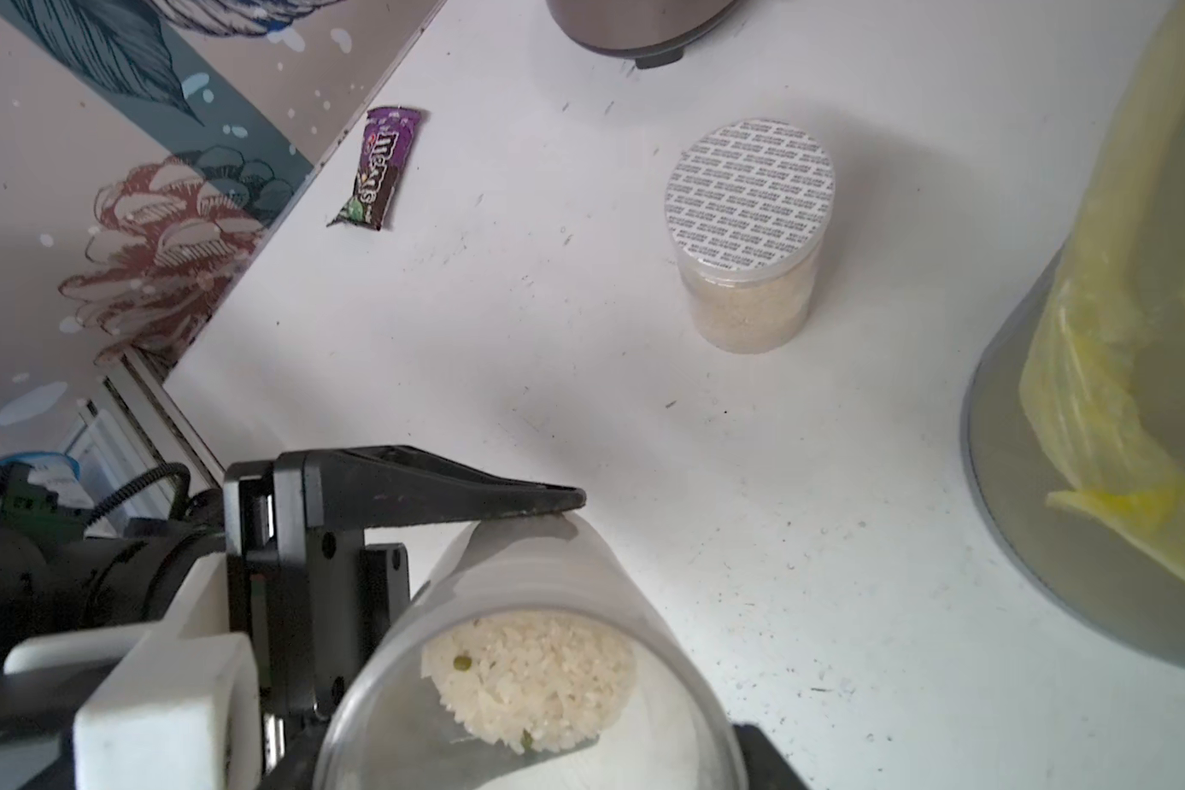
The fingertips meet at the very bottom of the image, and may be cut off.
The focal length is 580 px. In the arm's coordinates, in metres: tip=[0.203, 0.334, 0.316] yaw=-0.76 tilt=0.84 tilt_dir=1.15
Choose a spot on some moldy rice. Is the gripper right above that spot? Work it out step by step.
Moldy rice: pixel (531, 676)
Where the gripper would land: (701, 660)
Gap right in the image ≈ -0.023 m
Gap up in the image ≈ 0.007 m (measured parallel to the ground, though from here the point appears below the landing spot)
Image right, in the arm's axes = (cos(yaw), sin(yaw)) = (cos(-0.76), sin(-0.76)) = (0.725, -0.689)
Image up, in the arm's axes = (-sin(yaw), cos(yaw)) = (0.689, 0.725)
Move = gap right × image right + gap up × image up = -0.023 × (0.725, -0.689) + 0.007 × (0.689, 0.725) = (-0.012, 0.021) m
Target = tip + move = (0.203, 0.334) + (-0.012, 0.021) = (0.191, 0.355) m
Distance to move = √((-0.012)² + 0.021²) = 0.024 m
Lined up (within 0.02 m)? 0.024 ≥ 0.02, so no
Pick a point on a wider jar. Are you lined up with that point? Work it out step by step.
Wider jar: pixel (749, 294)
Where the gripper would land: (701, 660)
Gap right in the image ≈ 0.049 m
Gap up in the image ≈ 0.182 m
Image right, in the arm's axes = (cos(yaw), sin(yaw)) = (cos(-0.76), sin(-0.76)) = (0.725, -0.689)
Image up, in the arm's axes = (-sin(yaw), cos(yaw)) = (0.689, 0.725)
Move = gap right × image right + gap up × image up = 0.049 × (0.725, -0.689) + 0.182 × (0.689, 0.725) = (0.161, 0.098) m
Target = tip + move = (0.203, 0.334) + (0.161, 0.098) = (0.364, 0.432) m
Distance to move = √(0.161² + 0.098²) = 0.188 m
Lined up (within 0.02 m)? 0.188 ≥ 0.02, so no
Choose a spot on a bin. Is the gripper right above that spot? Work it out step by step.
Bin: pixel (1002, 471)
Where the gripper would land: (701, 660)
Gap right in the image ≈ 0.159 m
Gap up in the image ≈ 0.089 m
Image right, in the arm's axes = (cos(yaw), sin(yaw)) = (cos(-0.76), sin(-0.76)) = (0.725, -0.689)
Image up, in the arm's axes = (-sin(yaw), cos(yaw)) = (0.689, 0.725)
Move = gap right × image right + gap up × image up = 0.159 × (0.725, -0.689) + 0.089 × (0.689, 0.725) = (0.177, -0.045) m
Target = tip + move = (0.203, 0.334) + (0.177, -0.045) = (0.380, 0.289) m
Distance to move = √(0.177² + (-0.045)²) = 0.183 m
Lined up (within 0.02 m)? 0.183 ≥ 0.02, so no
